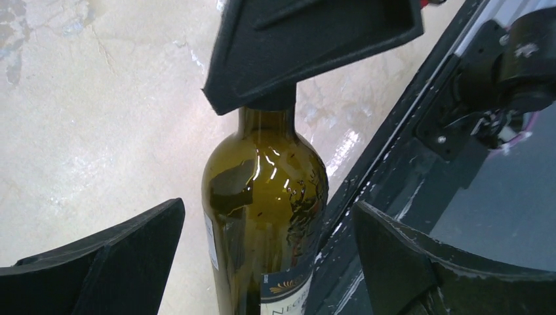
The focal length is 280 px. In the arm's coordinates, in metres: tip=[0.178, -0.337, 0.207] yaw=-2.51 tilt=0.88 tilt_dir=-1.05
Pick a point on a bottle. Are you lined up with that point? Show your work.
Bottle: at (265, 180)
Going straight down, the gripper lands at: (267, 205)
Offset right in the image ≈ -0.002 m
Offset up in the image ≈ 0.014 m
Image right, in the arm's axes = (cos(yaw), sin(yaw)) = (cos(-2.51), sin(-2.51)) = (-0.807, -0.590)
Image up, in the arm's axes = (-sin(yaw), cos(yaw)) = (0.590, -0.807)
Move = offset right × image right + offset up × image up = -0.002 × (-0.807, -0.590) + 0.014 × (0.590, -0.807) = (0.010, -0.010) m
New position = tip + move = (0.178, -0.337) + (0.010, -0.010) = (0.188, -0.347) m
Distance to move = √(0.010² + (-0.010)²) = 0.014 m
Lined up (within 0.02 m)? 0.014 < 0.02, so yes
